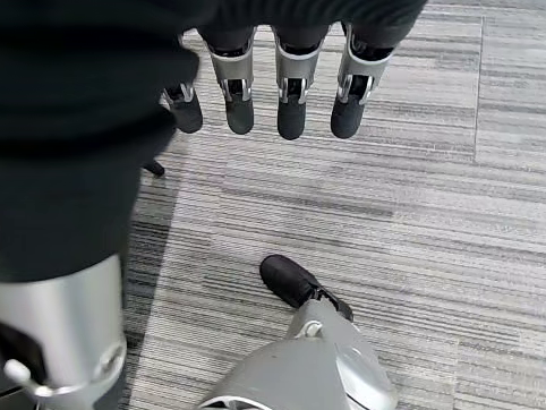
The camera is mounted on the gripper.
Checking: how far is the spot at pixel (92, 335) from my camera right now?
A) 8.1 cm
B) 4.2 cm
Answer:
A
Given 30 cm, is the spot at pixel (534, 6) nearer the camera than that?
A) Yes
B) No
Answer:
B
Tell me how far it is between the spot at pixel (92, 335) and the spot at pixel (130, 369).
A) 106.4 cm
B) 37.5 cm
C) 22.3 cm
D) 63.2 cm
Answer:
D
The spot at pixel (540, 249) closer than the spot at pixel (162, 142)?
A) No
B) Yes
Answer:
A
How far does the spot at pixel (415, 329) lie from the point of view of this shot?
A) 58.2 cm
B) 35.7 cm
C) 95.1 cm
Answer:
A
